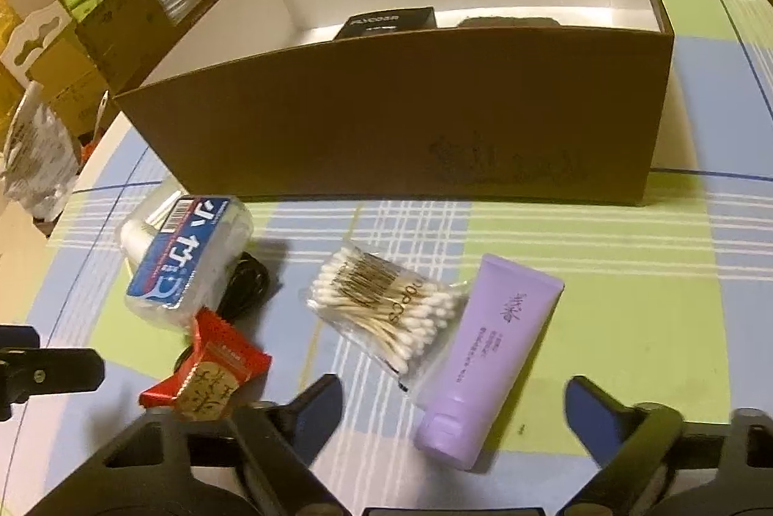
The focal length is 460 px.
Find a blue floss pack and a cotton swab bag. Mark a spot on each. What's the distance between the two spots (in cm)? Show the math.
Blue floss pack: pixel (179, 260), depth: about 22.5 cm
Cotton swab bag: pixel (388, 306), depth: about 22.5 cm
Difference across the image: about 12.4 cm
Depth difference = 22.5 - 22.5 = 0.0 cm
Total distance = sqrt(difference across the image^2 + depth difference^2) = sqrt(12.4^2 + 0.0^2) = 12.4 cm
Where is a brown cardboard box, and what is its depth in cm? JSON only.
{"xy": [429, 119], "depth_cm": 22.6}
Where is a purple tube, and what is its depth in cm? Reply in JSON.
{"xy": [490, 358], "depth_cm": 20.2}
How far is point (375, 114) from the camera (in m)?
0.227
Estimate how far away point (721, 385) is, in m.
0.191
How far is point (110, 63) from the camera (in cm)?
84.6
